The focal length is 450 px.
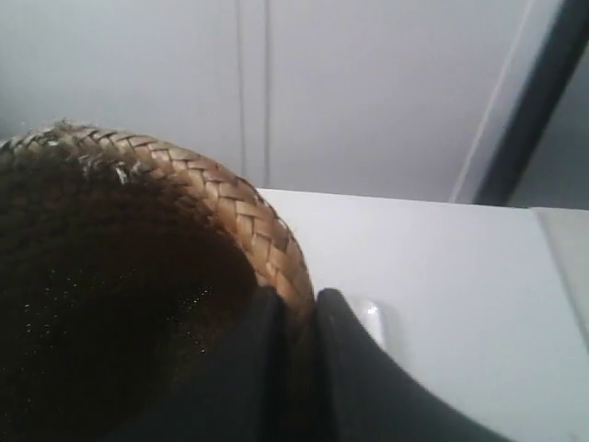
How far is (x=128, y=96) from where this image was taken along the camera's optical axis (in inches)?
35.71

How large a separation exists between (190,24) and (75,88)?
28.6cm

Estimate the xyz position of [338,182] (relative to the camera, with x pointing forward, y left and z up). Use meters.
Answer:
(0.986, -0.098, 0.041)

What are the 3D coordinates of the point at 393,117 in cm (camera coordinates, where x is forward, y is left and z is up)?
(88.5, -19.5, 16.4)

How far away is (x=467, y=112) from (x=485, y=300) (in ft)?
1.33

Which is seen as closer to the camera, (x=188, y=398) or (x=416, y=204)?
(x=188, y=398)

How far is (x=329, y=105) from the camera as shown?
87.7 centimetres

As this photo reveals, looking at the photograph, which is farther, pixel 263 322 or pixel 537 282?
pixel 537 282

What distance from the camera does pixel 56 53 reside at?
2.850 feet

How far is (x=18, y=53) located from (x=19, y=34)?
4.0cm

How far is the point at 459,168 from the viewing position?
953 millimetres

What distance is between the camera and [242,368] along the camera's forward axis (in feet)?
0.26

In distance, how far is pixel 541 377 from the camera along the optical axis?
1.742ft

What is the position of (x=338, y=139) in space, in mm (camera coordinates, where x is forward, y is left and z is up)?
(923, -91, 127)

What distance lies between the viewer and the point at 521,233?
704mm

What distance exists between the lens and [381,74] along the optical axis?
2.729 feet

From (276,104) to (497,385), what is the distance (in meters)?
0.60

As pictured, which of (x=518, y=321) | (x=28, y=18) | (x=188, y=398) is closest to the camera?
(x=188, y=398)

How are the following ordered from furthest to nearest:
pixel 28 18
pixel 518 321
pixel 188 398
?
pixel 28 18 → pixel 518 321 → pixel 188 398

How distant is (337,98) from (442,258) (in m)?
0.37

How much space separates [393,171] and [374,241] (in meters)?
0.31

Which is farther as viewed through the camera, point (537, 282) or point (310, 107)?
point (310, 107)

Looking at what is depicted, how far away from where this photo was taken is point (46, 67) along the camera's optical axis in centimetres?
88.9
